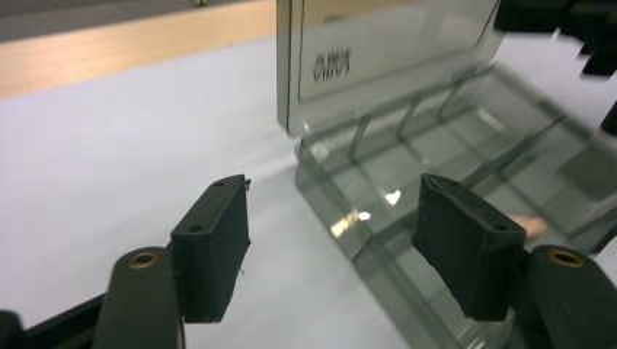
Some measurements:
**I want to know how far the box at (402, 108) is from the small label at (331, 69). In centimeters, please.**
about 7 centimeters

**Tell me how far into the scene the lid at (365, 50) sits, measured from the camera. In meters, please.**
about 0.18 meters

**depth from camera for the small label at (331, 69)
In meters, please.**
about 0.17 meters

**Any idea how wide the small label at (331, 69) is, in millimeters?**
about 16 millimeters

